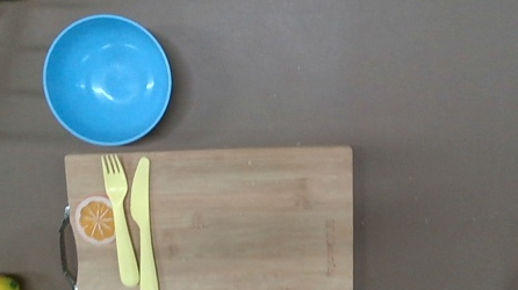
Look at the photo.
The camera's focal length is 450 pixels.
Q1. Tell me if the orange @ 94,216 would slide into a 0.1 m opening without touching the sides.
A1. yes

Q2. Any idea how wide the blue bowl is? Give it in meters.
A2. approximately 0.136 m

